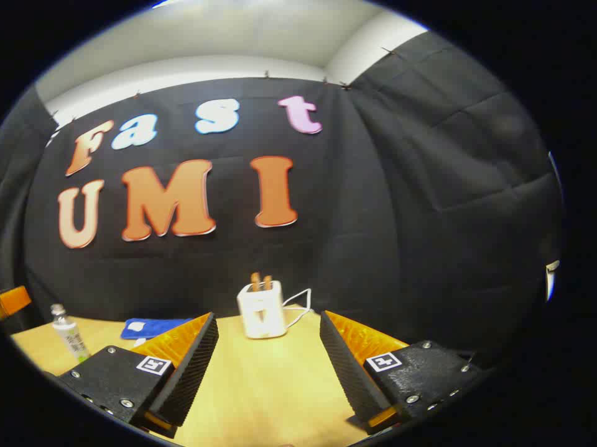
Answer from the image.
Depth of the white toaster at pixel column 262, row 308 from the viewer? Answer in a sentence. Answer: I'd estimate 48.8 centimeters.
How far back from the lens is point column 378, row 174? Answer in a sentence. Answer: The camera is 80.1 centimeters from point column 378, row 174.
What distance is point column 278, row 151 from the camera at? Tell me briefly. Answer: About 84.5 centimeters from the camera.
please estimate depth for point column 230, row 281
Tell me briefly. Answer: 70.1 centimeters from the camera.
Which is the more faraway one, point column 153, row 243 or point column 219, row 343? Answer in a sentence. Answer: Point column 153, row 243 is the farther one.
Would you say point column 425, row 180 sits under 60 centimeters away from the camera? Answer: No.
